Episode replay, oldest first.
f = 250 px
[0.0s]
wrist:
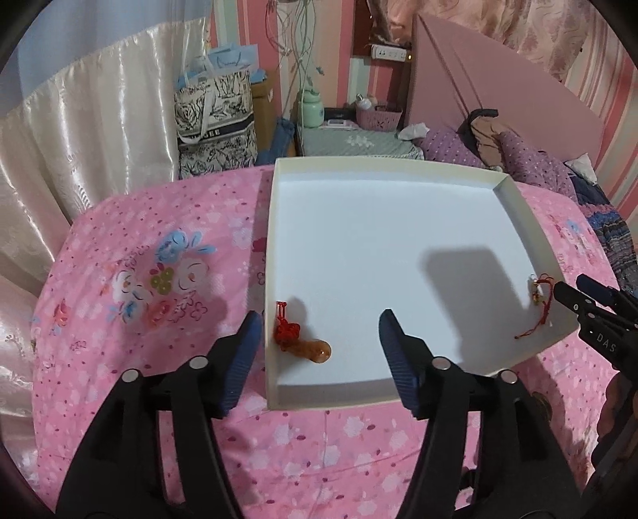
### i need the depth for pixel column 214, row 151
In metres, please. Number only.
0.63

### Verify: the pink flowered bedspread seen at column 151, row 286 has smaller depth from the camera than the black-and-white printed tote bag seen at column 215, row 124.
yes

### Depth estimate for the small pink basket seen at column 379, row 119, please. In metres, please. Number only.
0.90

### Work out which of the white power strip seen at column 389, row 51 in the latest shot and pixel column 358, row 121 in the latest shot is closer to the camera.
white power strip seen at column 389, row 51 in the latest shot

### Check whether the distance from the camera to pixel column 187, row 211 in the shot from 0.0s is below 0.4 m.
yes

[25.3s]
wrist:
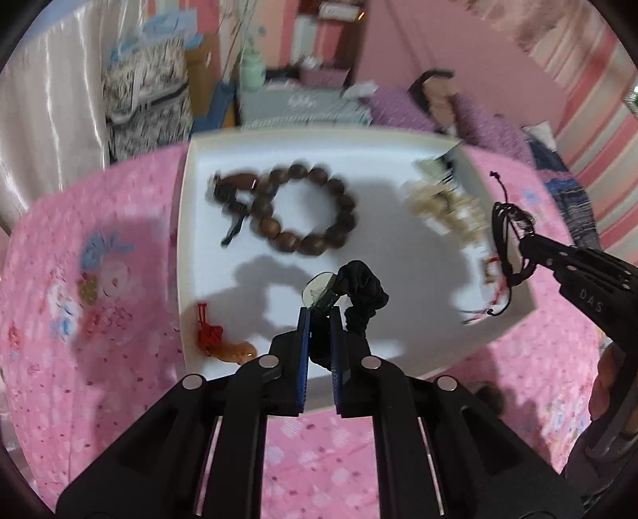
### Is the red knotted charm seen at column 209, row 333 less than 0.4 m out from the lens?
yes

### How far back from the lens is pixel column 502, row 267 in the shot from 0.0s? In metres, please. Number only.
0.23

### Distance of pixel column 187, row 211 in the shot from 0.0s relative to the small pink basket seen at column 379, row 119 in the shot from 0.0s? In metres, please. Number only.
0.93

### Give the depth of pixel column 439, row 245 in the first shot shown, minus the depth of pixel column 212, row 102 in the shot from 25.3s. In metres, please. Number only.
-0.50

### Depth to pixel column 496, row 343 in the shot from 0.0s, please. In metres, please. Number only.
0.18

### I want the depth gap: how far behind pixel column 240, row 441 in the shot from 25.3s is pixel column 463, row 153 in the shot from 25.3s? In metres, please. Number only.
0.23

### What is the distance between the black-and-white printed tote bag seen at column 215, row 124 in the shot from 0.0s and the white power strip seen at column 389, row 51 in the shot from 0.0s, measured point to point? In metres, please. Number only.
0.75

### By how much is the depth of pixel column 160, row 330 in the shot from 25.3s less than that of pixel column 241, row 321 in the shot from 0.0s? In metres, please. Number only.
0.03

